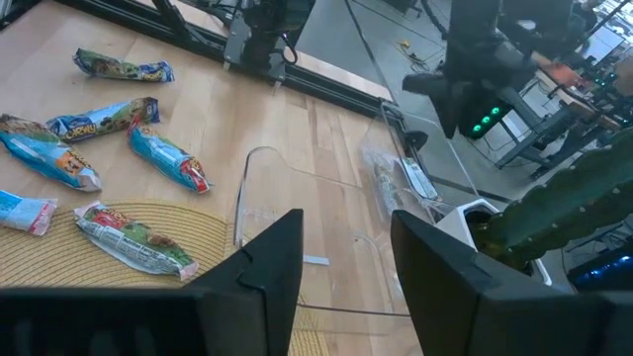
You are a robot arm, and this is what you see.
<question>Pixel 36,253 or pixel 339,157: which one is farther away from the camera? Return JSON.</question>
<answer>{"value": "pixel 339,157"}</answer>
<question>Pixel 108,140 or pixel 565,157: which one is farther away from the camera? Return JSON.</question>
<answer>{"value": "pixel 565,157"}</answer>
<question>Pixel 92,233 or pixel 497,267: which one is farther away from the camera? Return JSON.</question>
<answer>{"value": "pixel 92,233"}</answer>
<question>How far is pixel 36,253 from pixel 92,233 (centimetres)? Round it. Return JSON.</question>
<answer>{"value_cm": 4}</answer>
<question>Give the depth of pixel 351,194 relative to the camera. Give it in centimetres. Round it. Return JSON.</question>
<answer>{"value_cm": 55}</answer>
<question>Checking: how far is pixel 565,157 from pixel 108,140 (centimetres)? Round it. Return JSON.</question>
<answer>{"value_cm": 371}</answer>
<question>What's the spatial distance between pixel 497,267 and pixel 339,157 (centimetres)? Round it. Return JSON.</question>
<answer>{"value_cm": 53}</answer>
